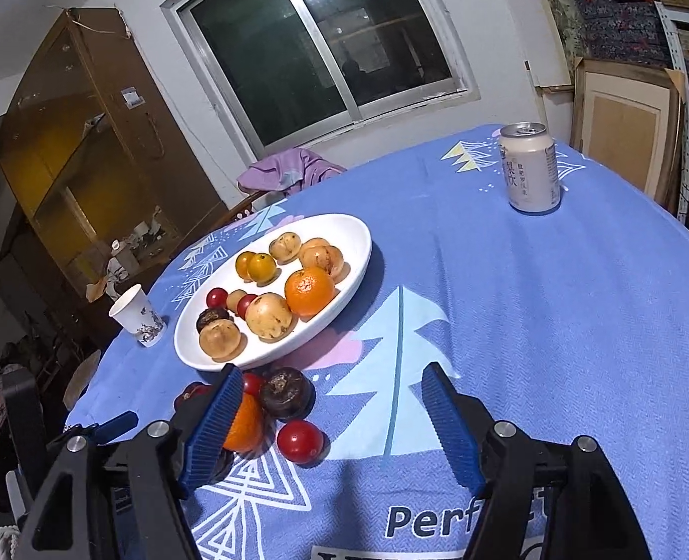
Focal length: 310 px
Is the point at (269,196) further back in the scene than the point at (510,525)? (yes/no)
Yes

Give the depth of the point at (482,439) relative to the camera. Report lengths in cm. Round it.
7 centimeters

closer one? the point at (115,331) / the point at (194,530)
The point at (194,530)

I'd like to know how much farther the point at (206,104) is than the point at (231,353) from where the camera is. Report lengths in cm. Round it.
94 centimeters

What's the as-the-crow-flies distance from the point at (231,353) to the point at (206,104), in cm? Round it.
144 centimeters

